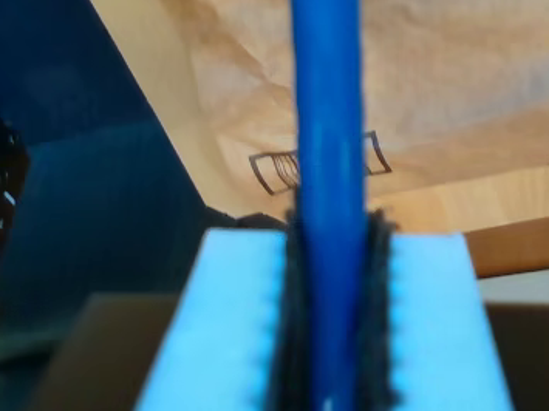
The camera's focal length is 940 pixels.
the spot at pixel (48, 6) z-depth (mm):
557
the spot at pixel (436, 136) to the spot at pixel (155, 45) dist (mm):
165
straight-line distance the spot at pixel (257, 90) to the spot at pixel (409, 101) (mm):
85
